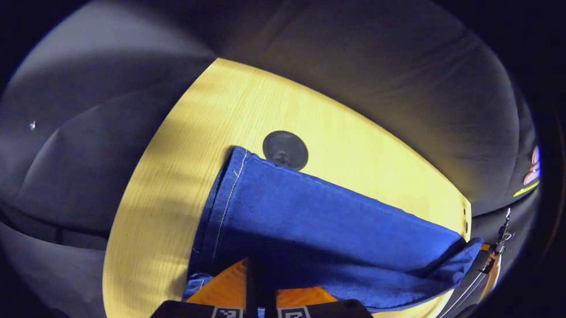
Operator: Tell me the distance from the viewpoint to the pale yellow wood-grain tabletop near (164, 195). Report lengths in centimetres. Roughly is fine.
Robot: Estimated at 12 cm.
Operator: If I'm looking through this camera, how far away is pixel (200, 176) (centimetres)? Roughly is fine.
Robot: It's roughly 13 cm from the lens.
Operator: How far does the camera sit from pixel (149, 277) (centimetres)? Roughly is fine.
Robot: Close to 8 cm.
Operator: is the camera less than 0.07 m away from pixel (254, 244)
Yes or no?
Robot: No
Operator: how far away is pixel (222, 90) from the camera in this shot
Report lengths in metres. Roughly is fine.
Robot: Around 0.17 m.
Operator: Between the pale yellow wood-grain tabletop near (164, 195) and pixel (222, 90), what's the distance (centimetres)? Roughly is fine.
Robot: Best guess: 13 cm.
